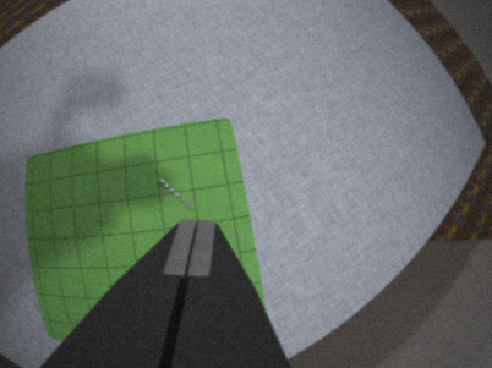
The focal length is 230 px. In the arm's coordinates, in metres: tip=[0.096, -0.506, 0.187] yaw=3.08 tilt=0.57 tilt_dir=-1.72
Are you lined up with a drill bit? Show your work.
Drill bit: pixel (178, 195)
Going straight down, the gripper lands at: (207, 228)
Gap right in the image ≈ -0.035 m
Gap up in the image ≈ 0.037 m
Image right, in the arm's axes = (cos(yaw), sin(yaw)) = (cos(3.08), sin(3.08)) = (-0.998, 0.062)
Image up, in the arm's axes = (-sin(yaw), cos(yaw)) = (-0.062, -0.998)
Move = gap right · image right + gap up · image up = -0.035 · (-0.998, 0.062) + 0.037 · (-0.062, -0.998) = (0.033, -0.039) m
Target = tip + move = (0.096, -0.506) + (0.033, -0.039) = (0.129, -0.545) m
Length of the move = √(0.033² + (-0.039)²) = 0.051 m
Lined up (within 0.02 m)? 0.051 ≥ 0.02, so no
